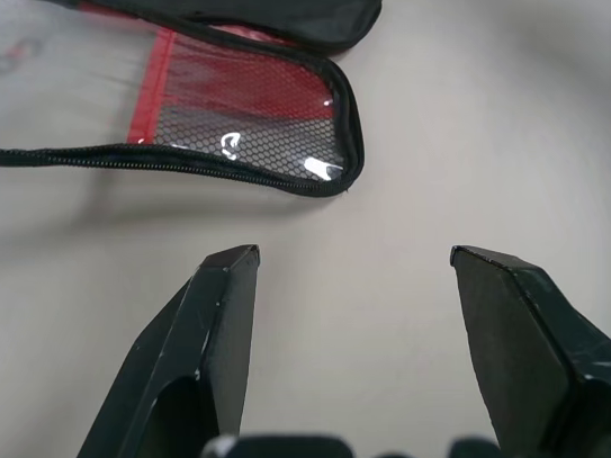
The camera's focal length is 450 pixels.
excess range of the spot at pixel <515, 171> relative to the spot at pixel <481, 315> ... 16.0 centimeters.
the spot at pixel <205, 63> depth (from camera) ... 25.5 centimeters.
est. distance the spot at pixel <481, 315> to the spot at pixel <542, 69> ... 27.3 centimeters.
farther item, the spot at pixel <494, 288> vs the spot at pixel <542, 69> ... The spot at pixel <542, 69>.
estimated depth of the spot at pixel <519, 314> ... 7.1 centimeters.
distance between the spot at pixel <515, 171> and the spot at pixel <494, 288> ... 19.2 centimeters.
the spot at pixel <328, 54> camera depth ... 28.1 centimeters.
